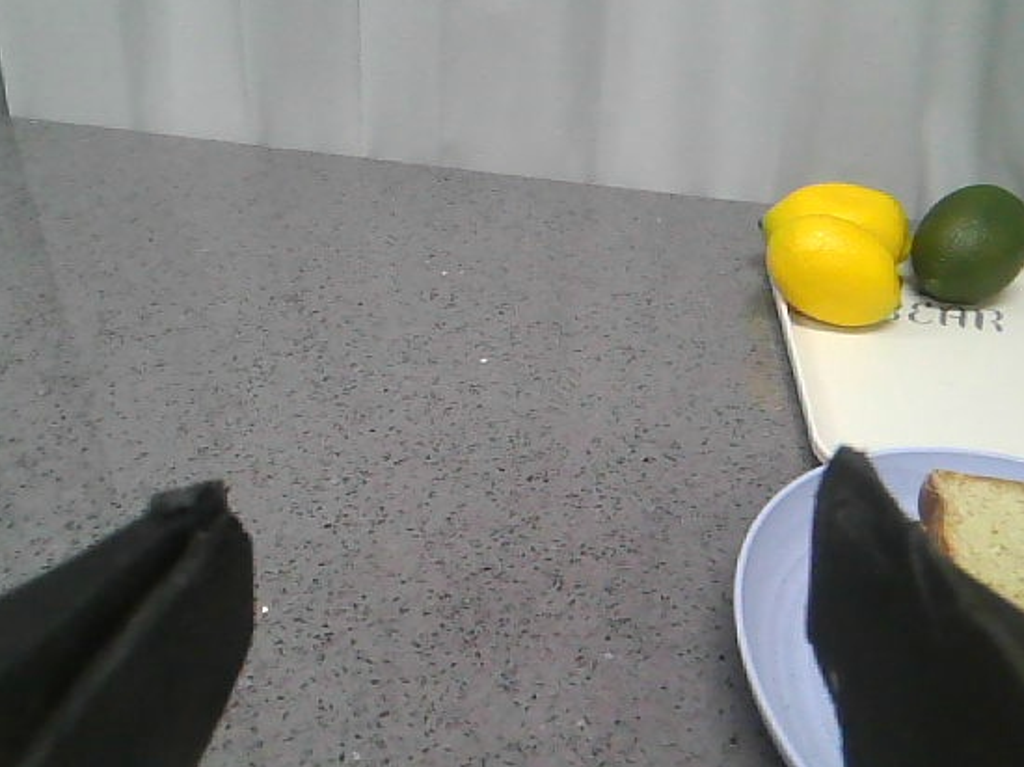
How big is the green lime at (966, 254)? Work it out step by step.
Physical span: about 7.6 cm
Opposite edges: (943, 301), (999, 188)
Apparent span = sqrt((999 - 943)^2 + (301 - 188)^2) = 126 px
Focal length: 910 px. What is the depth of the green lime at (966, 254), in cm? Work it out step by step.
Distance = focal length * physical span / apparent span = 910 * 7.6 / 126 = 54.9 cm
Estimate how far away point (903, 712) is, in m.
0.087
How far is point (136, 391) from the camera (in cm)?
43.9
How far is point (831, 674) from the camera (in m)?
0.102
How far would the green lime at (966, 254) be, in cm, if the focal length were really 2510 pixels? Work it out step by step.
Distance = focal length * physical span / apparent span = 2510 * 7.6 / 126 = 151.4 cm
